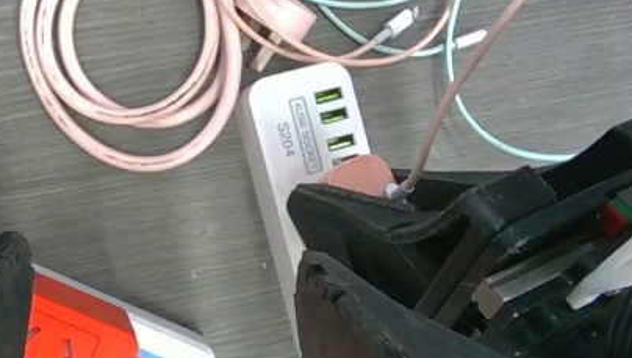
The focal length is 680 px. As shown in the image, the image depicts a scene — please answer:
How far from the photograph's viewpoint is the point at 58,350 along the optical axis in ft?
0.70

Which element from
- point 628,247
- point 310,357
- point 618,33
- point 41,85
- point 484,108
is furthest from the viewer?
point 618,33

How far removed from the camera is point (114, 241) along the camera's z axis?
0.31 meters

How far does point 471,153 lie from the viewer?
0.37m

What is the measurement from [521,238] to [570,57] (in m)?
0.26

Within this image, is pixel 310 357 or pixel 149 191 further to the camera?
pixel 149 191

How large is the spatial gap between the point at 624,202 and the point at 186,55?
0.21 m

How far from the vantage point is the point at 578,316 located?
164mm

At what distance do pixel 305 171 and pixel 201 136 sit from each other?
50 millimetres

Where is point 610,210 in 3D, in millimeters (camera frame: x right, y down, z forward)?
(66, 7, 170)

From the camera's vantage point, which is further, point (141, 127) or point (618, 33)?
point (618, 33)

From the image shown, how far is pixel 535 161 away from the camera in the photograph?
0.38 m

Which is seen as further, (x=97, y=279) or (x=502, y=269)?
(x=97, y=279)

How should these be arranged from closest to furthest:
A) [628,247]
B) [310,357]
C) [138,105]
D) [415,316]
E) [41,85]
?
1. [415,316]
2. [310,357]
3. [628,247]
4. [41,85]
5. [138,105]

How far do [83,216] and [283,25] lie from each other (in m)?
0.13

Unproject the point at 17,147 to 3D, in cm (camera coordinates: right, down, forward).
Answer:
(-13.7, -1.5, 29.3)

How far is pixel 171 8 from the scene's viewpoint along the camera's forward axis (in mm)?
319

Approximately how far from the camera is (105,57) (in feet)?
1.01

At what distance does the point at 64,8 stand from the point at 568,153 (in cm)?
26.8

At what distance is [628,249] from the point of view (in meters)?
0.15

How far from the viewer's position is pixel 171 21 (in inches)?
12.54

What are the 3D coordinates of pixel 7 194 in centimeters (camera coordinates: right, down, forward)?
(-14.2, 0.7, 29.1)

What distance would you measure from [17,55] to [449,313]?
0.739ft
